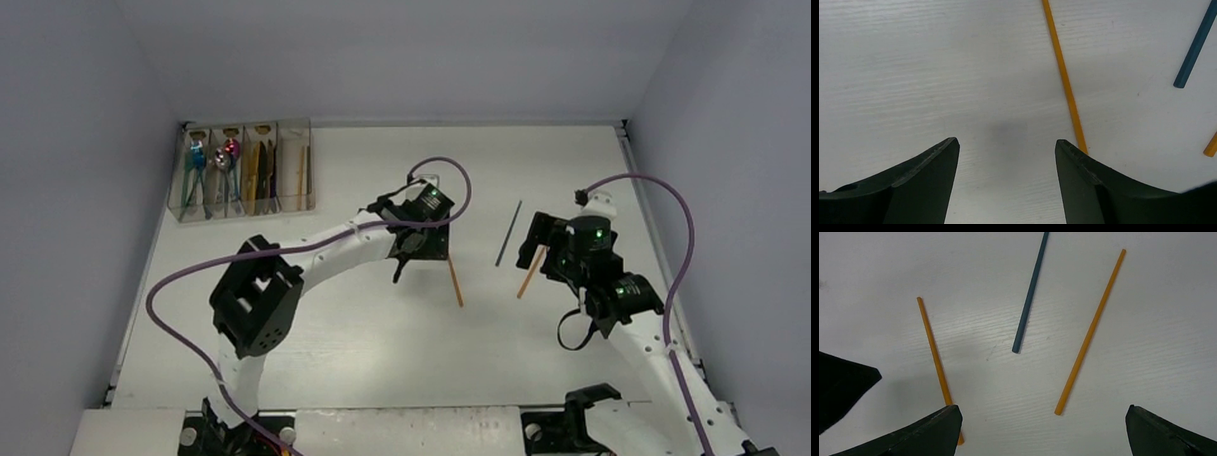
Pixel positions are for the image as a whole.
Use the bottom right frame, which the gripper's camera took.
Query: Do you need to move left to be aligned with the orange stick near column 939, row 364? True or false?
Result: True.
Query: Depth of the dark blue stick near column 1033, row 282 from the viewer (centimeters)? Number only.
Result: 30.8
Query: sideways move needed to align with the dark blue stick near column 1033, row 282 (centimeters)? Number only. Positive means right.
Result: -1.0
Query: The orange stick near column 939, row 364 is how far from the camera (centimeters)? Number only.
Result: 33.0
